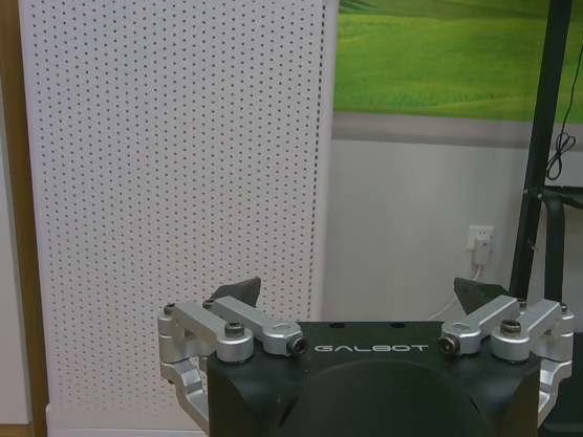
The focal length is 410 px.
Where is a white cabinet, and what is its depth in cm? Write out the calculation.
Position in the image: (173, 175)
Opposite edges: (34, 184), (327, 184)
Size in the image = 327 - 34 = 293 px
True size ≈ 54.3 cm
Depth = focal length · true size / size in the image = 410 · 54.3 / 293 = 76.0 cm
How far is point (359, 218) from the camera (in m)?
1.33
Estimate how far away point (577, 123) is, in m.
1.29
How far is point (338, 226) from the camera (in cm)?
133.7
